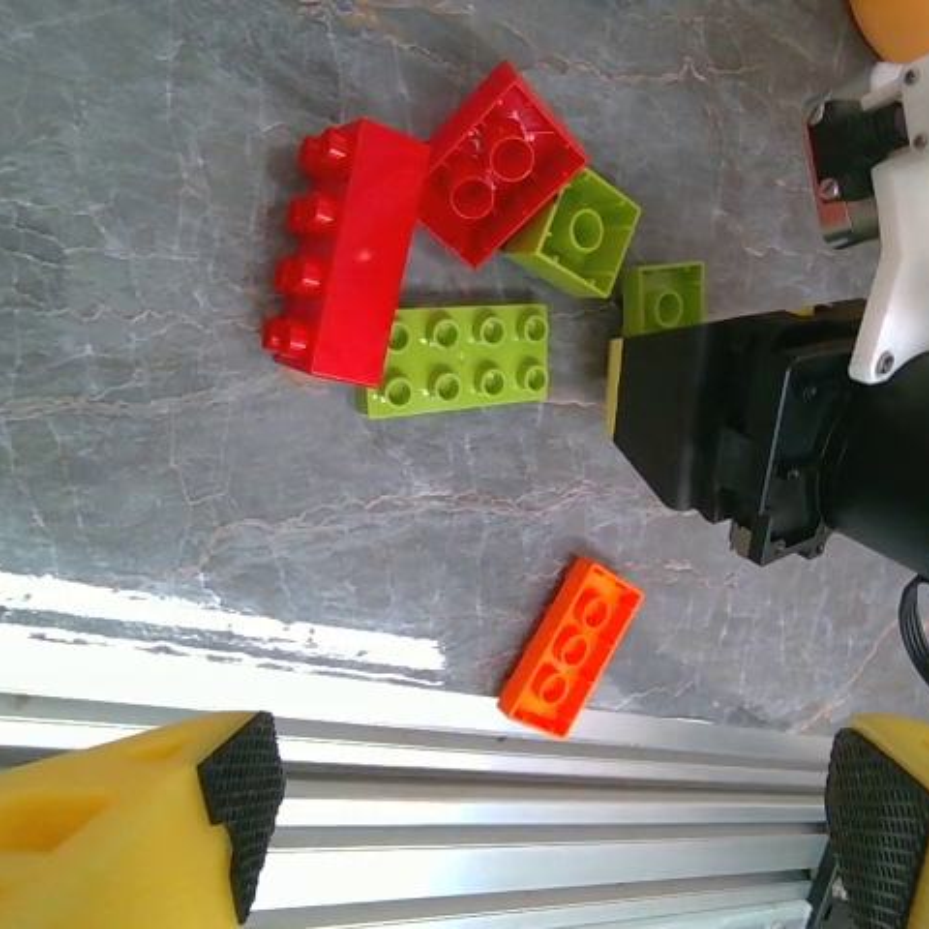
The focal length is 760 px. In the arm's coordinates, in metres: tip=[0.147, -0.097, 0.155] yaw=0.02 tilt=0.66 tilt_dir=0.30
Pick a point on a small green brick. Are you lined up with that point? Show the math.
Small green brick: at (662, 295)
Spot straight below the gripper: (234, 476)
Error right in the image ≈ 0.142 m
Error up in the image ≈ 0.043 m
Image right, in the arm's axes = (cos(yaw), sin(yaw)) = (cos(0.02), sin(0.02)) = (1.000, 0.020)
Image up, in the arm's axes = (-sin(yaw), cos(yaw)) = (-0.020, 1.000)
Move = error right * image right + error up * image up = 0.142 * (1.000, 0.020) + 0.043 * (-0.020, 1.000) = (0.141, 0.046) m
Target = tip + move = (0.147, -0.097) + (0.141, 0.046) = (0.288, -0.051) m
Distance to move = sqrt(0.141^2 + 0.046^2) = 0.148 m
Lined up (within 0.02 m)? 0.148 >= 0.02, so no
